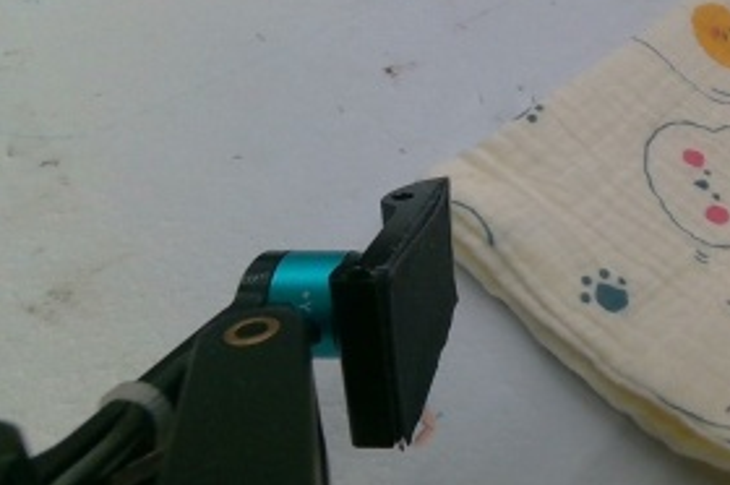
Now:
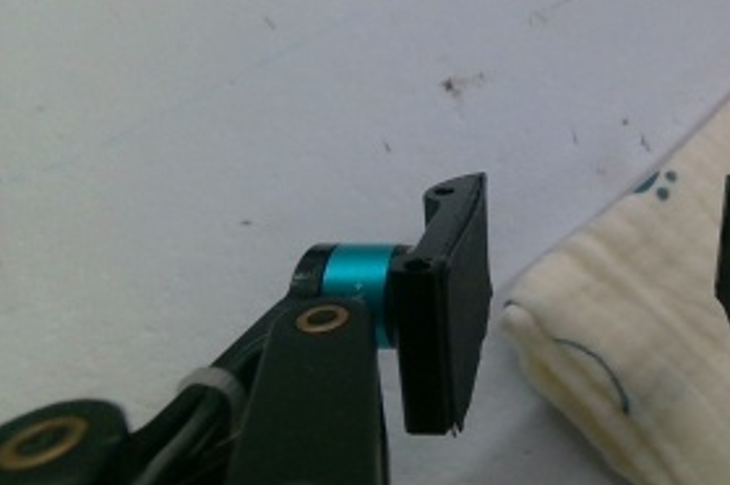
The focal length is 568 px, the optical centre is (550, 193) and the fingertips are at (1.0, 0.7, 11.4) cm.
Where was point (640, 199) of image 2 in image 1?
[516, 124]
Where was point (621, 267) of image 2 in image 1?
[499, 164]
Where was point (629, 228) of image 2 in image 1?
[506, 140]
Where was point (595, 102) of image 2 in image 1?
[499, 77]
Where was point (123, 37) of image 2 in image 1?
[155, 49]
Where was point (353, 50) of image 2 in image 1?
[320, 52]
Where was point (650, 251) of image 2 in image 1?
[521, 154]
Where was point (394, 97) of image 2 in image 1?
[349, 79]
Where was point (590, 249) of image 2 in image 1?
[478, 154]
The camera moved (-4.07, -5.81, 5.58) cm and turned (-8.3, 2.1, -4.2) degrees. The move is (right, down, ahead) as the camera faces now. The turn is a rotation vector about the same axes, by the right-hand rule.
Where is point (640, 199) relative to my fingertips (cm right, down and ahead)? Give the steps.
Match in image 1: (516, 124)
Lens distortion: small
With the camera's turn undone = (516, 124) rotated by (8.3, -2.1, 4.2) degrees = (502, 35)
Parallax in y = 35 - 199 = -164 px
Pixels from centre = 35 - 193 = -158 px
Depth = (focal length · move down - pixels from centre · move ahead) / parallax = (568 · (-5.81) - (-158) · 5.58) / (-164) = (-3300.08 - (-881.64)) / (-164) = -2418.44 / (-164) = 14.7 cm
Right of the camera = (x - centre x) · depth / focal length = (640 - 550) · 14.7 / 568 = 2.3 cm
Down from the camera = (y - centre y) · depth / focal length = (199 - 193) · 14.7 / 568 = 0.2 cm
From the fingertips = (right, down, depth) - fingertips = (2.3, 0.2, 14.7) - (1.0, 0.7, 11.4) = (1.3, -0.5, 3.3) cm
Is that point where the fingertips would close? no
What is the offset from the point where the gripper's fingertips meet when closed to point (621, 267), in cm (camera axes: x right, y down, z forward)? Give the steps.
Match in image 1: (499, 164)
Lens distortion: small
With the camera's turn undone = (499, 164) rotated by (8.3, -2.1, 4.2) degrees = (482, 76)
Parallax in y = 76 - 267 = -191 px
Pixels from centre = 76 - 193 = -117 px
Depth = (focal length · move down - pixels from centre · move ahead) / parallax = (568 · (-5.81) - (-117) · 5.58) / (-191) = (-3300.08 - (-652.86)) / (-191) = -2647.22 / (-191) = 13.9 cm
Right of the camera = (x - centre x) · depth / focal length = (621 - 550) · 13.9 / 568 = 1.7 cm
Down from the camera = (y - centre y) · depth / focal length = (267 - 193) · 13.9 / 568 = 1.8 cm
From the fingertips = (right, down, depth) - fingertips = (1.7, 1.8, 13.9) - (1.0, 0.7, 11.4) = (0.7, 1.1, 2.5) cm
Is that point where the fingertips would close? no
